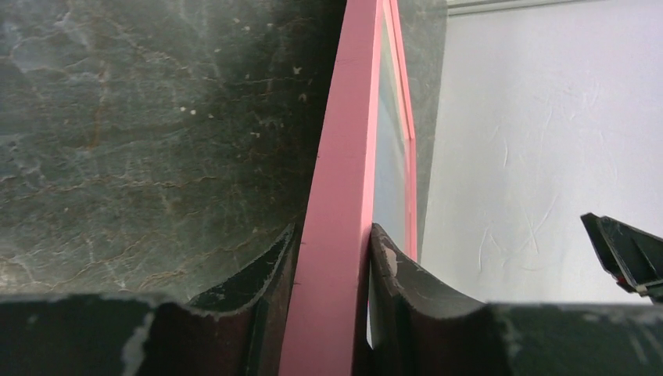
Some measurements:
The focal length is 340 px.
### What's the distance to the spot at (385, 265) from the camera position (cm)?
9.7

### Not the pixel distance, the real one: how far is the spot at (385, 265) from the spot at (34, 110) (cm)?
15.3

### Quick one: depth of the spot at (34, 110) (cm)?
13.7

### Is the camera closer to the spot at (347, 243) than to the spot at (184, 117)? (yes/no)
Yes

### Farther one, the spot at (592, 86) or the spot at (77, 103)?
spot at (592, 86)

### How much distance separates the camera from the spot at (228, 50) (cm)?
22.4

